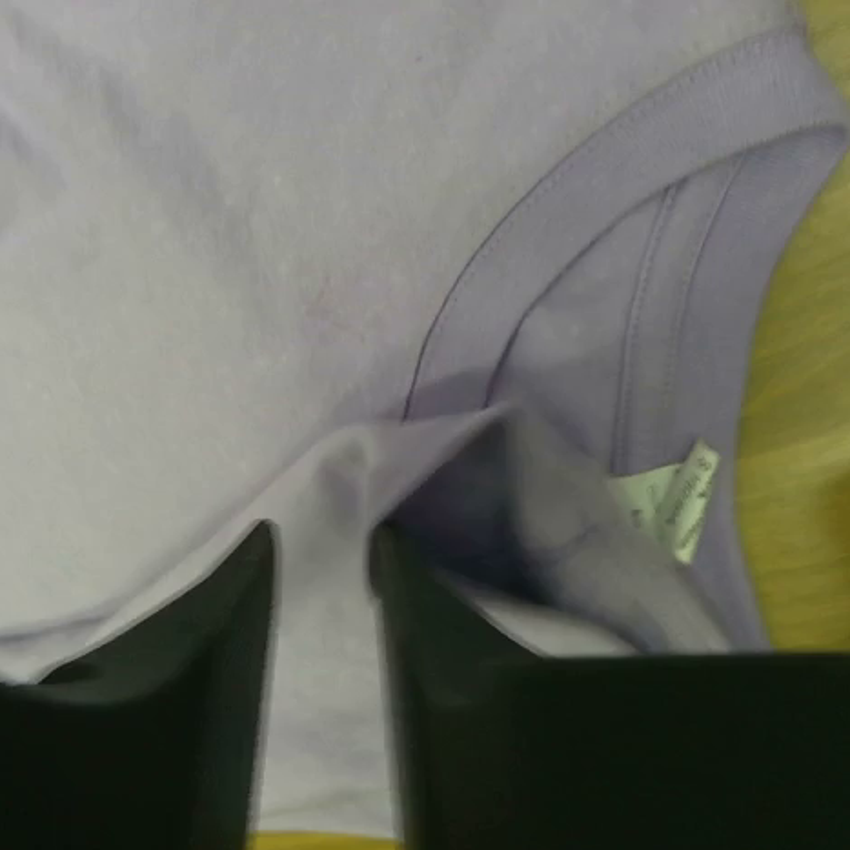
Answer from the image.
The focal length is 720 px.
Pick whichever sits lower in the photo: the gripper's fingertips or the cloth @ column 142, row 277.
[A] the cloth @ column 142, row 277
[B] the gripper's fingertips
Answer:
B
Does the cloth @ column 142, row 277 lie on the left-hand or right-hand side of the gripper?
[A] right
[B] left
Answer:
B
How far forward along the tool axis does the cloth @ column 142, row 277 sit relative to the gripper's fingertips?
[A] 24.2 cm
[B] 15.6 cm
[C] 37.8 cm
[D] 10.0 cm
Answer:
D
